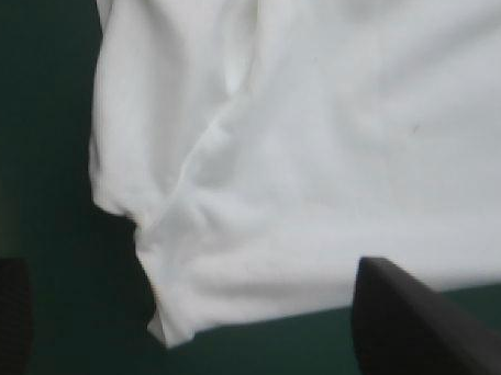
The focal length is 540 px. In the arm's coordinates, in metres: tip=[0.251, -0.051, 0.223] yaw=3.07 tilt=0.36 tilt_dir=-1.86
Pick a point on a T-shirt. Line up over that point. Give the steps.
T-shirt: pixel (338, 115)
Where the gripper would land: (173, 220)
Gap right in the image ≈ 0.083 m
Gap up in the image ≈ 0.045 m
Image right, in the arm's axes = (cos(yaw), sin(yaw)) = (cos(3.07), sin(3.07)) = (-0.997, 0.072)
Image up, in the arm's axes = (-sin(yaw), cos(yaw)) = (-0.072, -0.997)
Move = gap right · image right + gap up · image up = 0.083 · (-0.997, 0.072) + 0.045 · (-0.072, -0.997) = (-0.086, -0.039) m
Target = tip + move = (0.251, -0.051) + (-0.086, -0.039) = (0.165, -0.090) m
Distance to move = √((-0.086)² + (-0.039)²) = 0.094 m
Lined up to begin with (within 0.02 m)? 0.094 ≥ 0.02, so no
